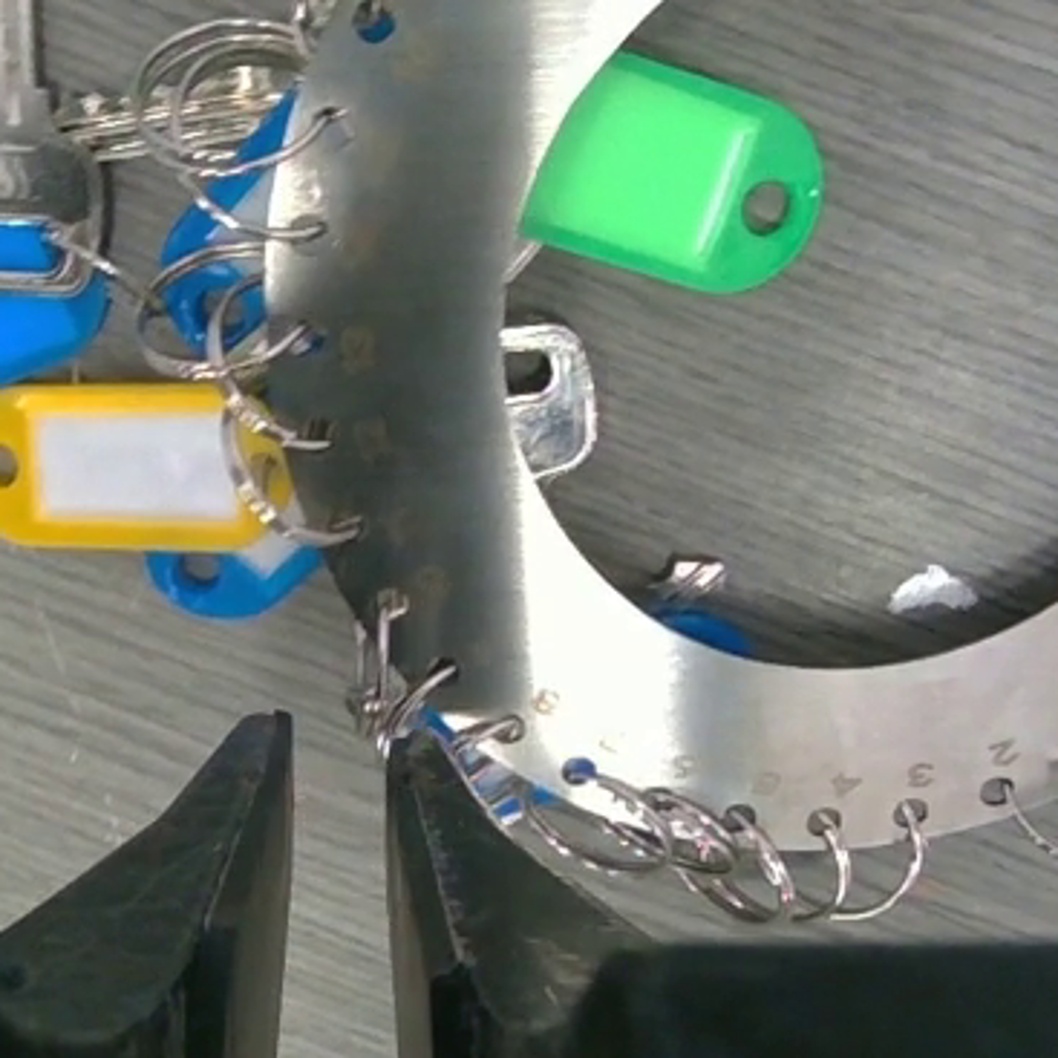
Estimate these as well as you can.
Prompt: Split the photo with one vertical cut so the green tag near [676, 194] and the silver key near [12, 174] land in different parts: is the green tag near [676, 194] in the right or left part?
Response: right

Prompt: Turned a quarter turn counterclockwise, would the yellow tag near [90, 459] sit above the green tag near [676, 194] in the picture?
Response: no

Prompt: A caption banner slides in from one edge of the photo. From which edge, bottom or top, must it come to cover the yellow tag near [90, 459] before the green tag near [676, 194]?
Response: bottom

